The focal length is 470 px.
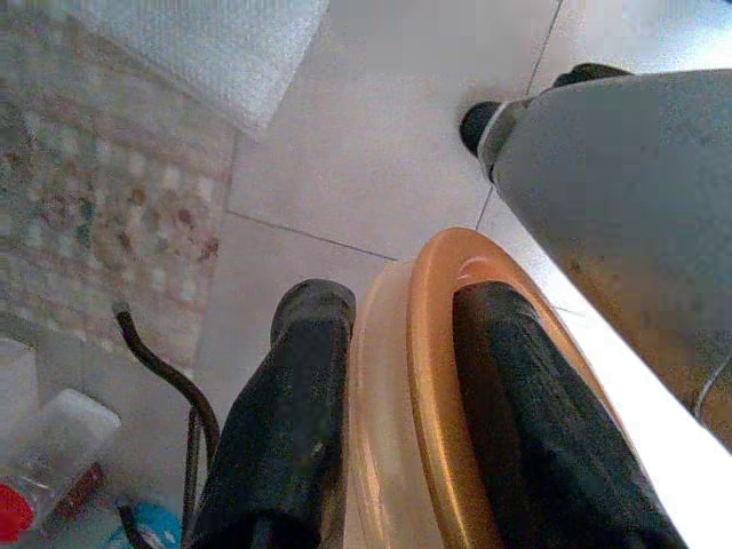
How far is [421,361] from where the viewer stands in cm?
7.1

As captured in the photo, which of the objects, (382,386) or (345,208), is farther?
(345,208)

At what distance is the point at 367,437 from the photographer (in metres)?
0.071

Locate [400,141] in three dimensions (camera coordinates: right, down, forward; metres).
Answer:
(0.039, -0.163, 0.559)

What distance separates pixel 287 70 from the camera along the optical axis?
50.4 cm

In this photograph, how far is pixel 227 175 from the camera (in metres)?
0.594

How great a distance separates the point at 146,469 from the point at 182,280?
1.341ft

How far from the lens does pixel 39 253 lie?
26.55 inches

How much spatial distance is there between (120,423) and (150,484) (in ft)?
0.475

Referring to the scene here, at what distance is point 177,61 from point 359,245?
29.9cm

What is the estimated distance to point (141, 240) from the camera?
644 millimetres

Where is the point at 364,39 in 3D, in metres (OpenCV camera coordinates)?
(-0.005, -0.260, 0.505)

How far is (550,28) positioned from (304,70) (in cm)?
27.7

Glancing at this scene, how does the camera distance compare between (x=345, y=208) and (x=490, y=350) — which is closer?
(x=490, y=350)

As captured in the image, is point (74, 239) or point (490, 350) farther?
point (74, 239)

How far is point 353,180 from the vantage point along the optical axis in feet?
1.907

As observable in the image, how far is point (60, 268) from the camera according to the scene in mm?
681
